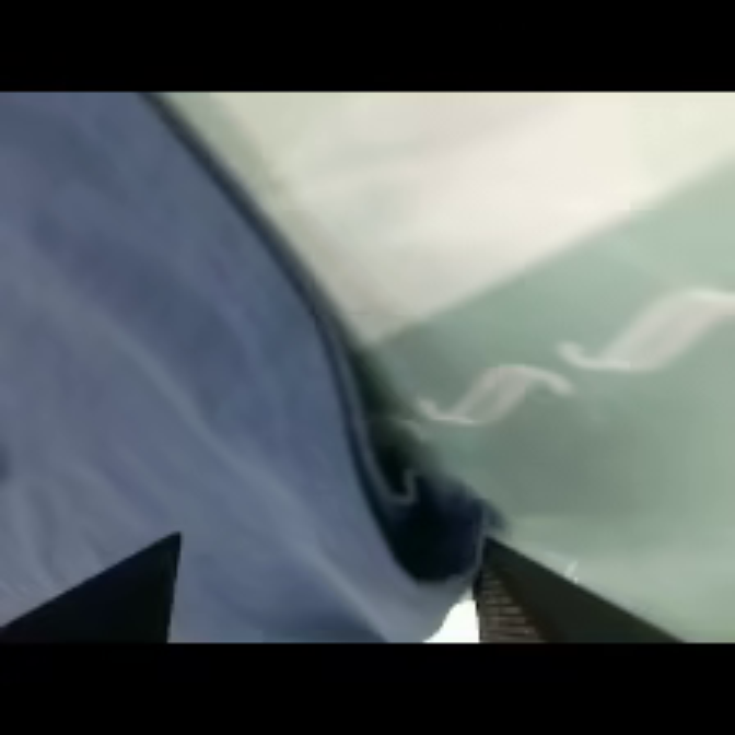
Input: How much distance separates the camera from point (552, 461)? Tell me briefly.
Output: Its depth is about 16.0 centimetres.
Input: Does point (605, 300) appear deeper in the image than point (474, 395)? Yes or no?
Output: No.
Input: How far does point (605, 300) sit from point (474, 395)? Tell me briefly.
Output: roughly 3.6 centimetres
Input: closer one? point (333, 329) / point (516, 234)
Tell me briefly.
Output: That's point (516, 234).
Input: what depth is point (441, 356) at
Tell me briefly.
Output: About 16.2 centimetres.
